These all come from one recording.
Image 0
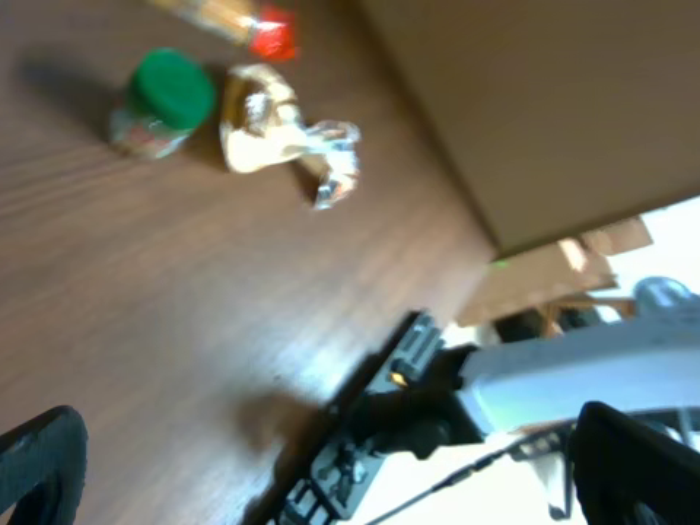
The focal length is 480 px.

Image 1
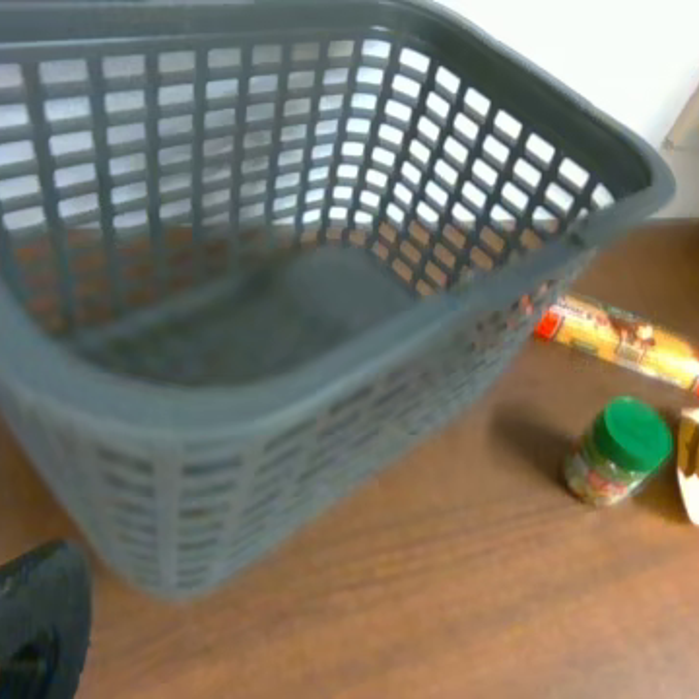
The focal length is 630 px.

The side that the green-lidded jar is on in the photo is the right.
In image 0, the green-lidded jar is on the left.
